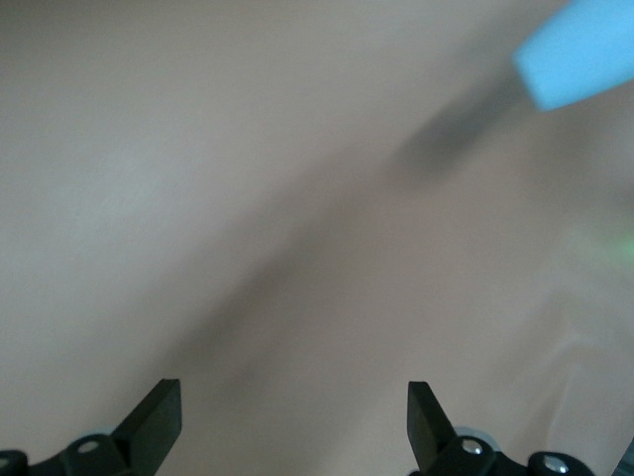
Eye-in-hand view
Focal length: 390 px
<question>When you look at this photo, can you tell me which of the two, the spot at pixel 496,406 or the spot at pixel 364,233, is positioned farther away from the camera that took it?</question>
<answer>The spot at pixel 496,406</answer>
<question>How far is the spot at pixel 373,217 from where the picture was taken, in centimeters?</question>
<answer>53.0 centimetres</answer>
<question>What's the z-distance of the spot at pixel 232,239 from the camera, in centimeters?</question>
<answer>45.5 centimetres</answer>
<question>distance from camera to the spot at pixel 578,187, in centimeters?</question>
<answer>70.1 centimetres</answer>
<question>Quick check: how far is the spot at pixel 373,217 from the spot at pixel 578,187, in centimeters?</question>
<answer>44.1 centimetres</answer>
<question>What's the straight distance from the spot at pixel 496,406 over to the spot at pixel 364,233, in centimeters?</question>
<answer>37.6 centimetres</answer>
